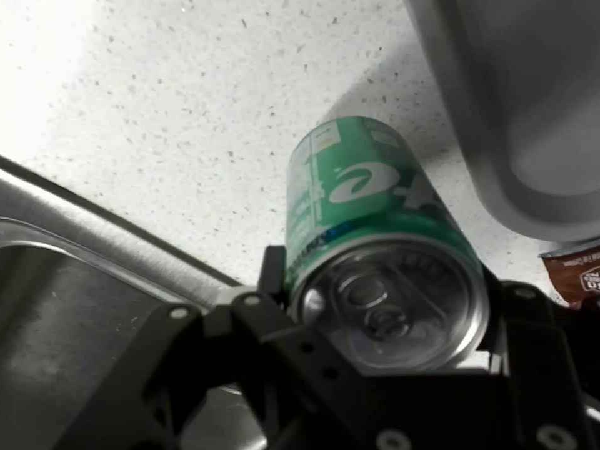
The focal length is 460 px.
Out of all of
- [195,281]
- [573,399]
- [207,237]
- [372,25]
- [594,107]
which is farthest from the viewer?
[195,281]

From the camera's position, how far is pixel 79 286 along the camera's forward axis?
30.3 cm

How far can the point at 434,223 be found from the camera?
0.412 feet

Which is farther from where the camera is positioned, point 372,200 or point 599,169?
point 599,169

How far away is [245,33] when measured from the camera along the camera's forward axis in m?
0.200

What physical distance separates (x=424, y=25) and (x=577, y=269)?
0.155 metres

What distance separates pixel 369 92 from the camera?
21.7 centimetres

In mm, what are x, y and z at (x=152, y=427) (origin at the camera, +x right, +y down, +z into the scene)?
(-26, 36, 80)

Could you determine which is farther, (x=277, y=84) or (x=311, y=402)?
(x=277, y=84)

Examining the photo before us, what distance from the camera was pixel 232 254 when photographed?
0.278 metres

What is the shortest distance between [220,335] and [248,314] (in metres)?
0.010

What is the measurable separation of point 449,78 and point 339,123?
5.2 cm

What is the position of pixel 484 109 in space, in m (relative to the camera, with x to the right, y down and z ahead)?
(0.084, -0.053, 0.213)

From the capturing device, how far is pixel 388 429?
71 mm

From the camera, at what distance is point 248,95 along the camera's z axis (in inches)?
8.56

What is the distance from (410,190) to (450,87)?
3.22 inches

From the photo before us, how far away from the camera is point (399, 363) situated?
14.0 cm
